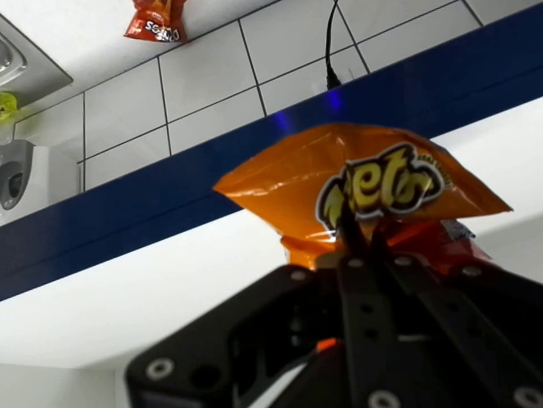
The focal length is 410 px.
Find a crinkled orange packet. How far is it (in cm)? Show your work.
Location: (376, 168)
Opposite edges: (341, 123), (372, 232)
Size in the image = sqrt((372 - 341)^2 + (232 - 123)^2) = 113 px
Physical size ≈ 4.1 cm
Distance = focal length * physical size / size in the image = 410 * 4.1 / 113 = 14.9 cm
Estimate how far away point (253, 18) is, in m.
0.889
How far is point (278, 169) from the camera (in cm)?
15.1
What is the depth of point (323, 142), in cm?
14.9
